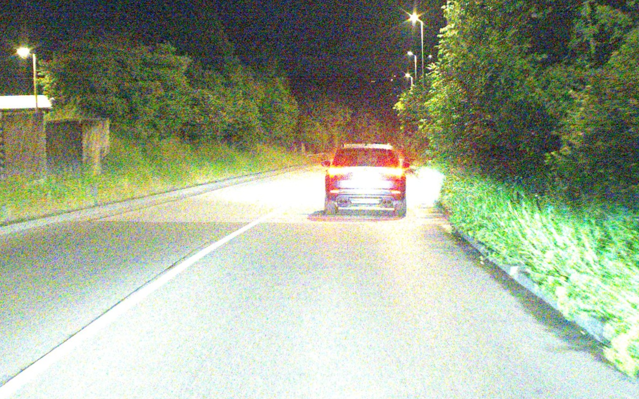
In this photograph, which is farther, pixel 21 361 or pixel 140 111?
pixel 140 111

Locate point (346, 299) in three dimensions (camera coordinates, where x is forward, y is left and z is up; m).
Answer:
(15.84, -0.27, -1.00)

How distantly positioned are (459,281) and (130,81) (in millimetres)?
34005

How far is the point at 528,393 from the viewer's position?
32.3ft

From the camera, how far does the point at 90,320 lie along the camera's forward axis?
45.0ft

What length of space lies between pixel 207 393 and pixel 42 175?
2423cm

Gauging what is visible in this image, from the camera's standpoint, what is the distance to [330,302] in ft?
50.8

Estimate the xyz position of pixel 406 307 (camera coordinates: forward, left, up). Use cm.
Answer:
(1511, -83, -102)

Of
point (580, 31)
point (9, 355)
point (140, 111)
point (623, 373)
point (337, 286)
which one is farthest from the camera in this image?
point (140, 111)

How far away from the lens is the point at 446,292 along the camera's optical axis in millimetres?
16737

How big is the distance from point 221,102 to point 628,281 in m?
53.1

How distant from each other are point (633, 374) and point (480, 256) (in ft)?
39.4

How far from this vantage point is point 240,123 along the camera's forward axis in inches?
2741

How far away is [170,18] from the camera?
239 ft

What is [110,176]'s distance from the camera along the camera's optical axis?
38832mm

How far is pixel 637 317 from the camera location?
36.0ft

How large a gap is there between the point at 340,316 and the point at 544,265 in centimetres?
274

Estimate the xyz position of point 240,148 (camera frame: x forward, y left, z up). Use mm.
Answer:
(71403, 3593, 2287)

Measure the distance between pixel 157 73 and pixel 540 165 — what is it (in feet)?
106

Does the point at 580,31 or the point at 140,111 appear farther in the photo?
the point at 140,111

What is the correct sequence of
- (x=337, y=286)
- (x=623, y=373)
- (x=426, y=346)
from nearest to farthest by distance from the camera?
(x=623, y=373)
(x=426, y=346)
(x=337, y=286)

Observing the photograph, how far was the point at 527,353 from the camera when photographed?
38.7 ft
